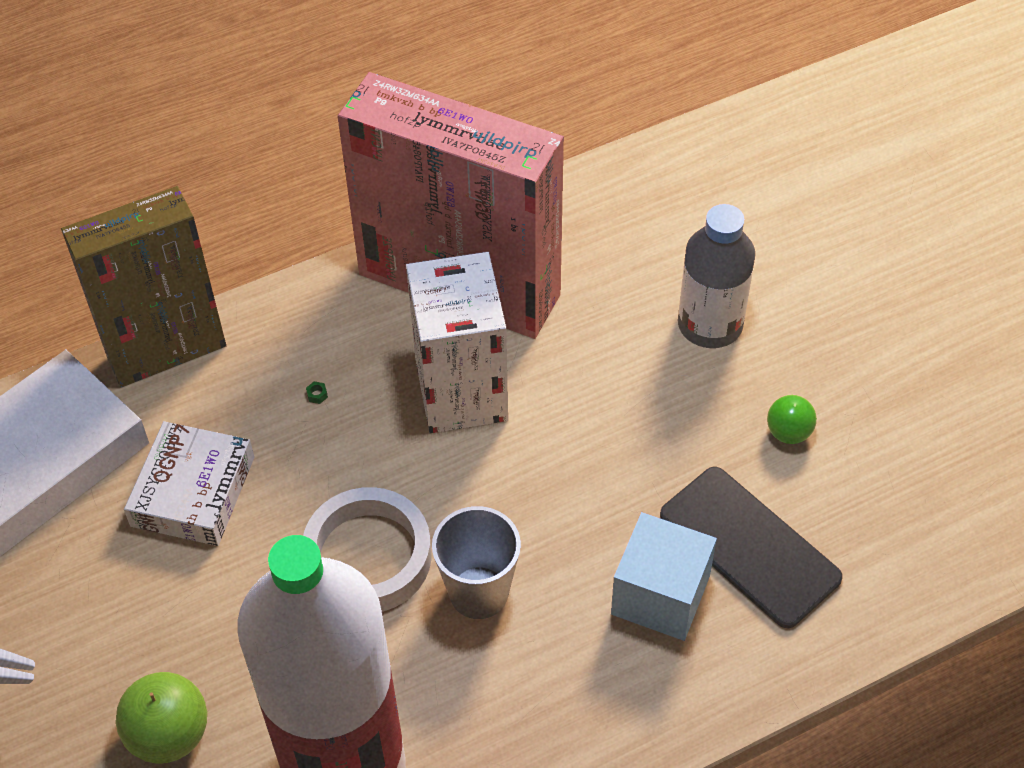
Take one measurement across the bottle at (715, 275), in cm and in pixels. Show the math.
Actual size ~ 5.5 cm
Edges: (683, 271), (750, 280)
Size in the image = sqrt((750 - 683)**2 + (280 - 271)**2) = 68 px
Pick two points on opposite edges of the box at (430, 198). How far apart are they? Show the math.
Actual size ~ 18.5 cm
Edges: (345, 170), (561, 241)
Size in the image = sqrt((561 - 345)**2 + (241 - 170)**2) = 227 px
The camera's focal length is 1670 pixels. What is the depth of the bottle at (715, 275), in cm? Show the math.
Depth = focal length * actual size / size in the image = 1670 * 5.5 / 68 = 135.1 cm
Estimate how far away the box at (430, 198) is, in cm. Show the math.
Depth = focal length * actual size / size in the image = 1670 * 18.5 / 227 = 136.1 cm
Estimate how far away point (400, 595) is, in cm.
127.2
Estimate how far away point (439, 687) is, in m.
1.242
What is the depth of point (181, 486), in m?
1.313
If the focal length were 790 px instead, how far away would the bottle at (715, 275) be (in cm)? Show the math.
Depth = focal length * actual size / size in the image = 790 * 5.5 / 68 = 63.9 cm
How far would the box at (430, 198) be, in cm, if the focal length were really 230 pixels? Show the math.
Depth = focal length * actual size / size in the image = 230 * 18.5 / 227 = 18.7 cm
